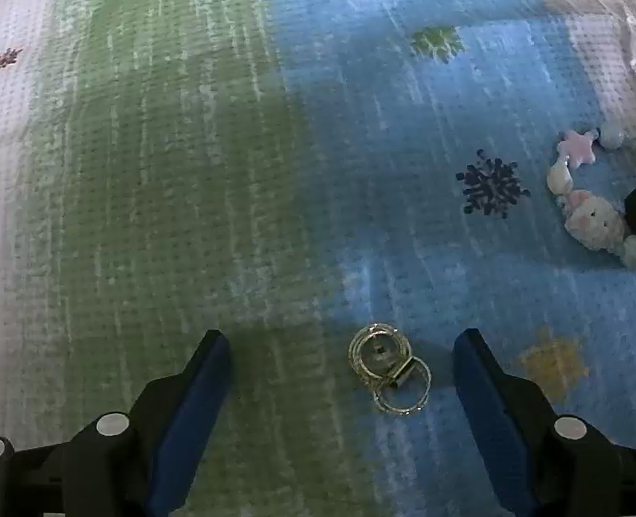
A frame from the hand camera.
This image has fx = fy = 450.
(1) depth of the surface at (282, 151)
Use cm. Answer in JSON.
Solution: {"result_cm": 13.5}
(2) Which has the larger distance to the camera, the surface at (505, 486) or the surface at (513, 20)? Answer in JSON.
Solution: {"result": "surface at (513, 20)"}
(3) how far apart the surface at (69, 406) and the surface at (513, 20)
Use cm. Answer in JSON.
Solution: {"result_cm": 20.6}
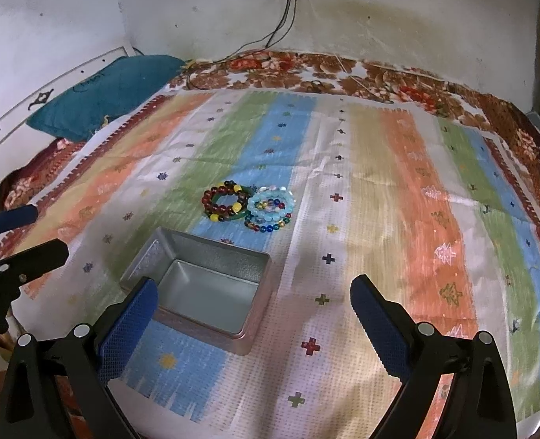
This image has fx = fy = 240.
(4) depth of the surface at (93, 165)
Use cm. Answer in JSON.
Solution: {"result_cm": 49.3}
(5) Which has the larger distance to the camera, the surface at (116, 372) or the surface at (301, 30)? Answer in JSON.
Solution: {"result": "surface at (301, 30)"}
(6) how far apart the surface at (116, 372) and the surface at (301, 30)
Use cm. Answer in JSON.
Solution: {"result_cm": 108.1}
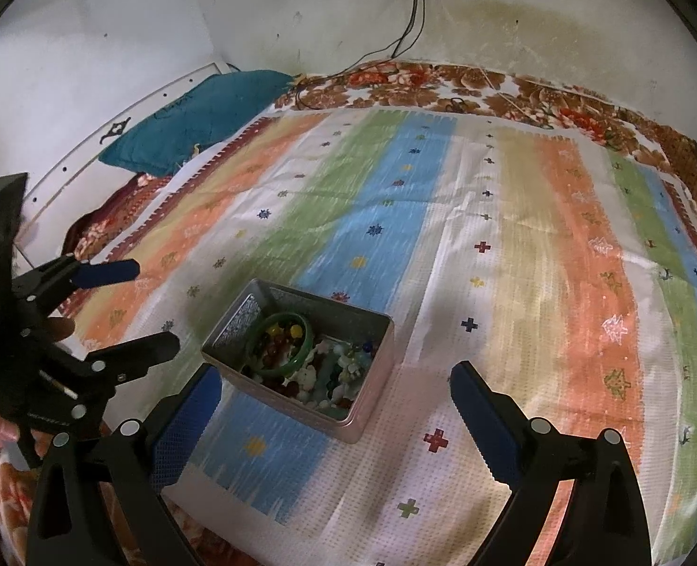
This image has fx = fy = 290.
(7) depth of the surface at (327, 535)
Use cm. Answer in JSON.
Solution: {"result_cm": 15.6}
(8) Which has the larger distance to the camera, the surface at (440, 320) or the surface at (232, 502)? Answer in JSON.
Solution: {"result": "surface at (440, 320)"}
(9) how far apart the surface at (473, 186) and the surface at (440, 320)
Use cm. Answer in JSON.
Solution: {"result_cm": 24.5}
